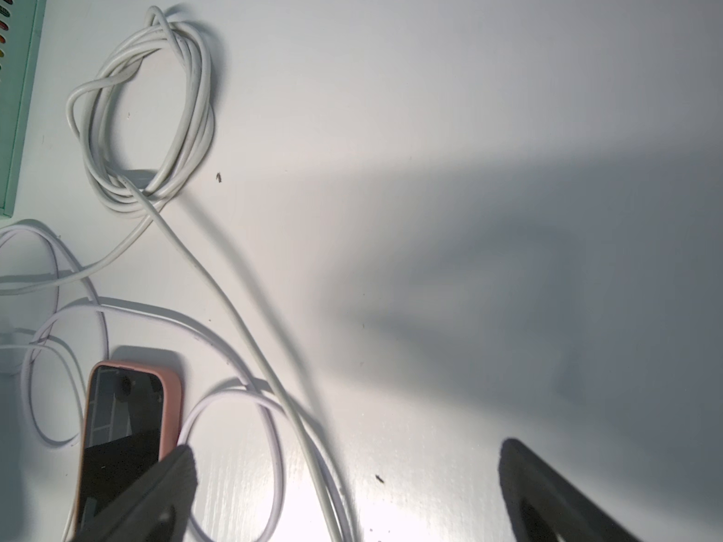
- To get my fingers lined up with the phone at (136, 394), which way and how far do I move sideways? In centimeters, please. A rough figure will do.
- Left 12 centimeters.
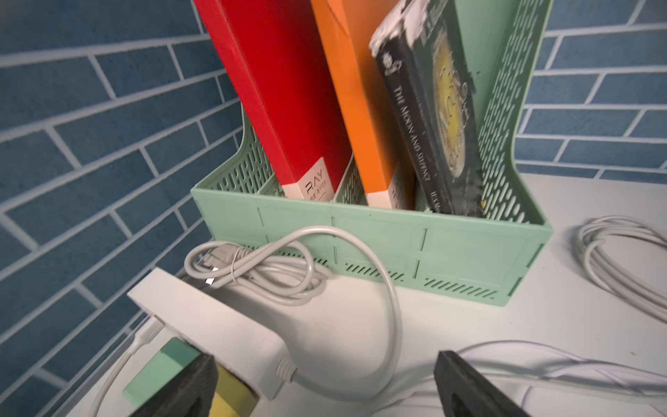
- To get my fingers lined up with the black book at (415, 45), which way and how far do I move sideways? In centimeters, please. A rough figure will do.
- Right 5 centimeters.
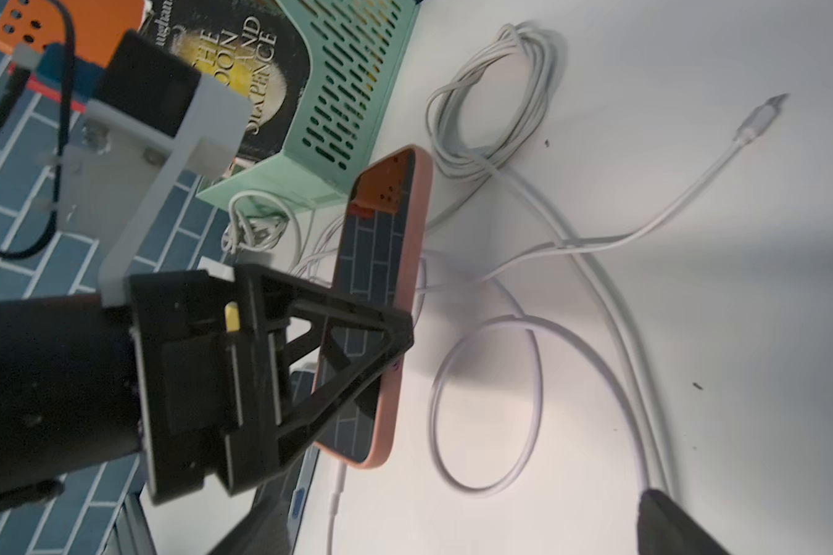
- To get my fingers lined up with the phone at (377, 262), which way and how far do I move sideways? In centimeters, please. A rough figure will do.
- Left 4 centimeters.
